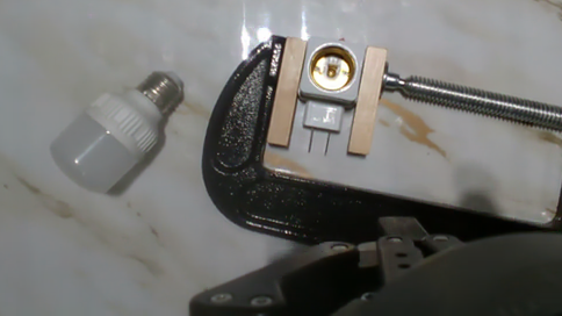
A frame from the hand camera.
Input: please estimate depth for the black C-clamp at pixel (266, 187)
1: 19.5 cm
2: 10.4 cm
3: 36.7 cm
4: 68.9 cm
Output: 3
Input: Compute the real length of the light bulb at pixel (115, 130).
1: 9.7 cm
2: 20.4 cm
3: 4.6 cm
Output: 1
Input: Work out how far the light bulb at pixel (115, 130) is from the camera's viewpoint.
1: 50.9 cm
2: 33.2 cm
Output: 2
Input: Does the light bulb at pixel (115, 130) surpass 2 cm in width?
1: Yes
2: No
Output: 1
